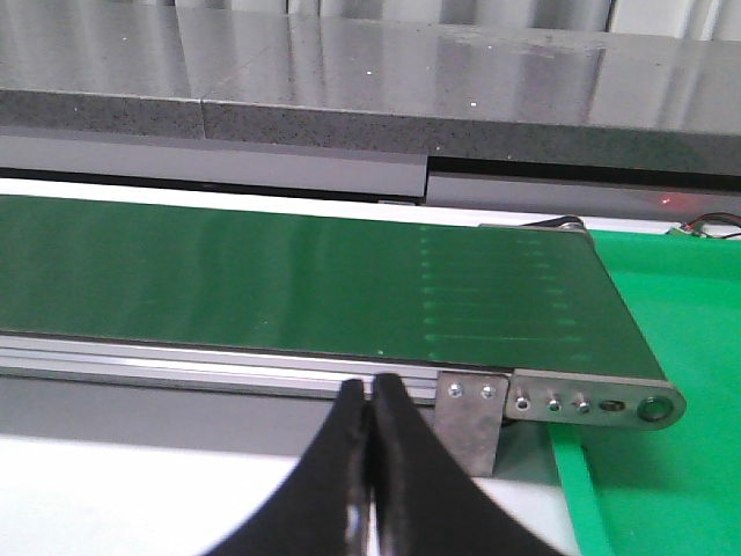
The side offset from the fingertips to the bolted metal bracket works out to 5 centimeters right.
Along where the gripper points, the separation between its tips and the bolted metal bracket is 14 centimeters.
